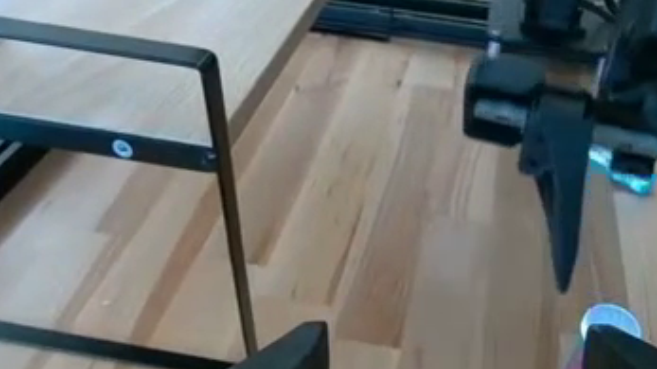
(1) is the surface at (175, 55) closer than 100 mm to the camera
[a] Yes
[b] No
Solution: b
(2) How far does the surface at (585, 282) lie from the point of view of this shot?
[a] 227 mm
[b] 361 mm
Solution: b
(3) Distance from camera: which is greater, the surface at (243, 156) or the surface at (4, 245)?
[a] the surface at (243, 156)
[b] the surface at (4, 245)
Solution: a
